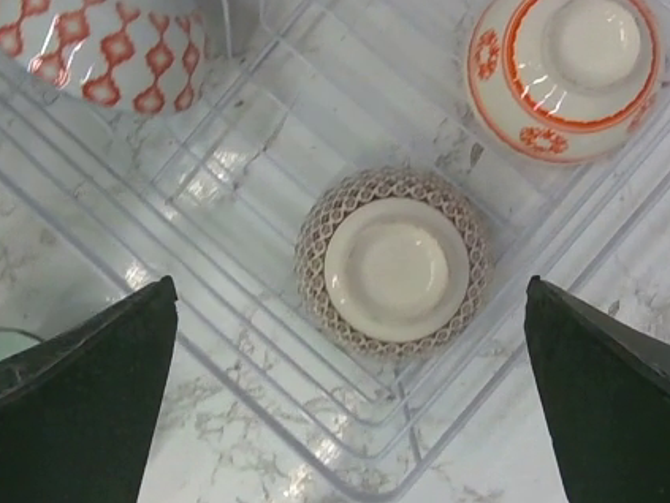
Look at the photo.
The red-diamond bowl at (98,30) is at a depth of 11.0 in.
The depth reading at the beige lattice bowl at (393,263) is 12.1 in.
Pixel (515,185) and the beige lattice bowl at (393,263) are 4.7 in apart.
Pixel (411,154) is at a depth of 15.3 in.
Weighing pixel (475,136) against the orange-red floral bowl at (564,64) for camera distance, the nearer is the orange-red floral bowl at (564,64).
